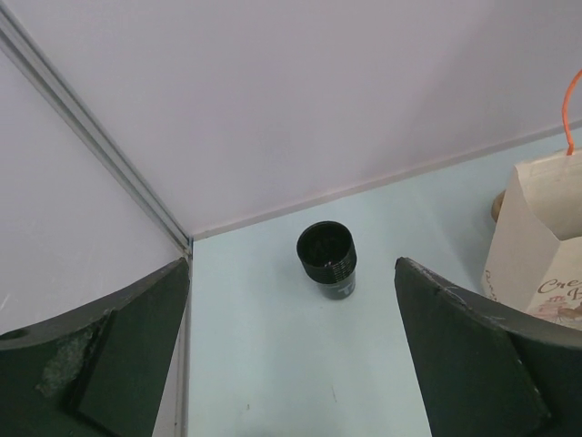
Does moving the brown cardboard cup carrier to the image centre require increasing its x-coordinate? no
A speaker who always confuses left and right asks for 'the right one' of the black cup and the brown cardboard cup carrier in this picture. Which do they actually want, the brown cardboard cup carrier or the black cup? the black cup
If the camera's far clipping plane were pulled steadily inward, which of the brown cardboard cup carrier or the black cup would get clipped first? the black cup
